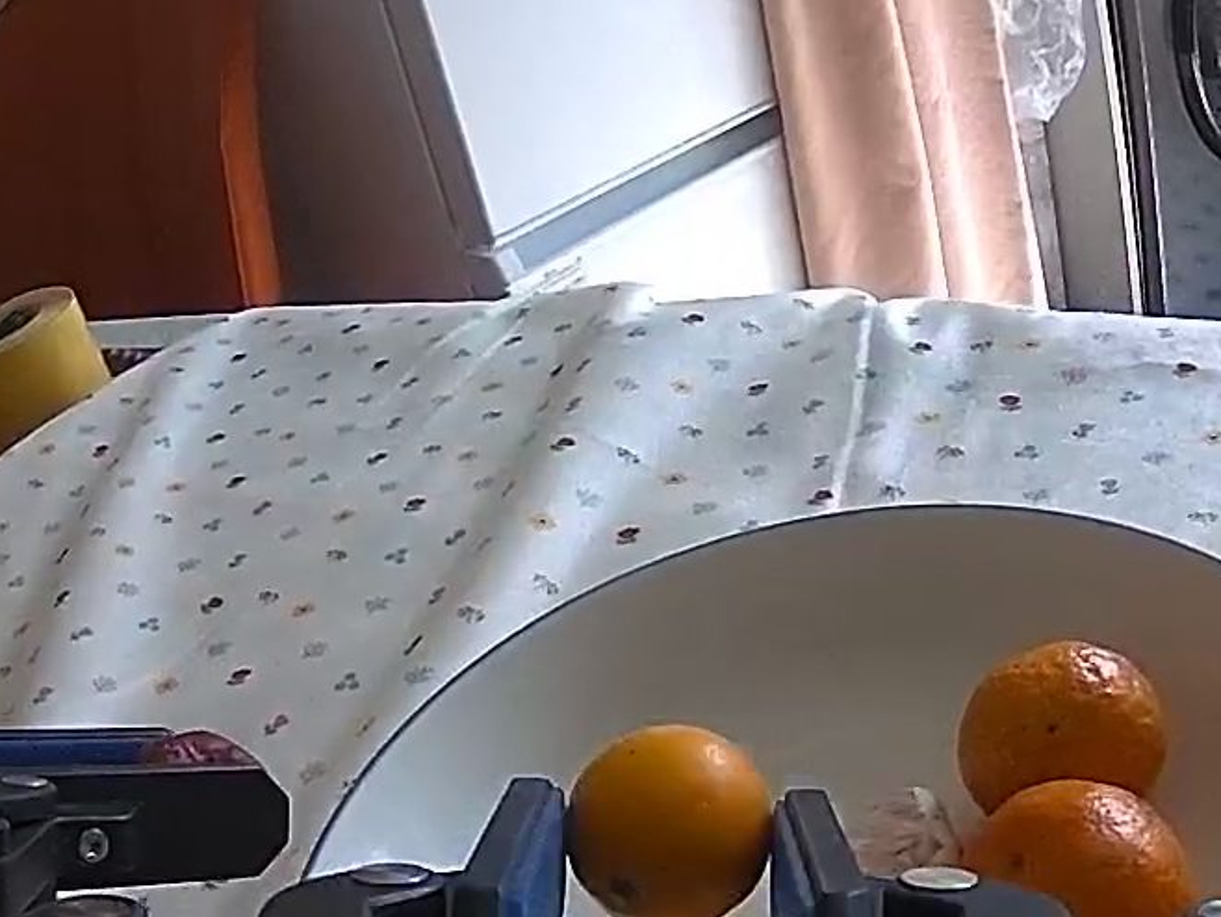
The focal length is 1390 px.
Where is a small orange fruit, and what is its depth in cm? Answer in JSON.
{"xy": [1064, 711], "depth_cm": 24.4}
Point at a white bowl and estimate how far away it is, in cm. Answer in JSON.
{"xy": [837, 645], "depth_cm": 30.4}
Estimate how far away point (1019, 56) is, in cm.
138.6
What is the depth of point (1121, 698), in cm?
24.4
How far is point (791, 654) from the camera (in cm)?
30.6
